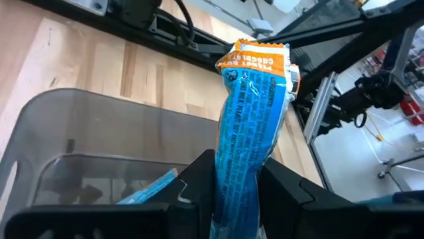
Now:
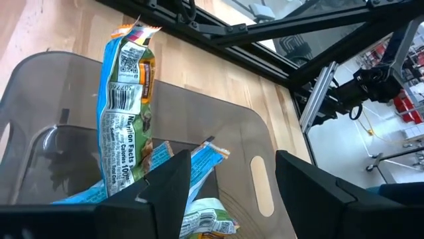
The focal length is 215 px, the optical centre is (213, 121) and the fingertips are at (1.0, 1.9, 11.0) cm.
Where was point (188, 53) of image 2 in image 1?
[189, 72]
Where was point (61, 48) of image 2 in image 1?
[67, 76]
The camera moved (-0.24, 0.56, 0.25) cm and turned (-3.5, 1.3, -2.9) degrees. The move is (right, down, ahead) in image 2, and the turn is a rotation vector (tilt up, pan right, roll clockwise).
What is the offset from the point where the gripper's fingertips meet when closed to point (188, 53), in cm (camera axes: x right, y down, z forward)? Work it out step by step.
Match in image 1: (189, 72)
Lens distortion: small
Without the rotation = (189, 72) rotated by (3.5, -1.3, 2.9) degrees = (187, 57)
Shift in y = 57 - 53 = 4 px, too small to triangulate
Depth ≈ 32.4 cm
Right of the camera = (x - centre x) · depth / focal length = (188 - 213) · 32.4 / 215 = -3.8 cm
Down from the camera = (y - centre y) · depth / focal length = (53 - 121) · 32.4 / 215 = -10.2 cm
Offset = (right, down, depth) - fingertips = (-3.8, -10.2, 32.4) - (1.0, 1.9, 11.0) = (-4.8, -12.1, 21.4) cm
Would the fingertips close on that exact spot? no
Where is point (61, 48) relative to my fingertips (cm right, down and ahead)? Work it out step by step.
Match in image 1: (67, 76)
Lens distortion: small
Without the rotation = (67, 76) rotated by (3.5, -1.3, 2.9) degrees = (60, 54)
Shift in y = 54 - 48 = 6 px, too small to triangulate
Depth ≈ 20.9 cm
Right of the camera ≈ -15.0 cm
Down from the camera ≈ -7.2 cm
Offset = (right, down, depth) - fingertips = (-15.0, -7.2, 20.9) - (1.0, 1.9, 11.0) = (-16.0, -9.1, 9.9) cm
Would the fingertips close on that exact spot? no
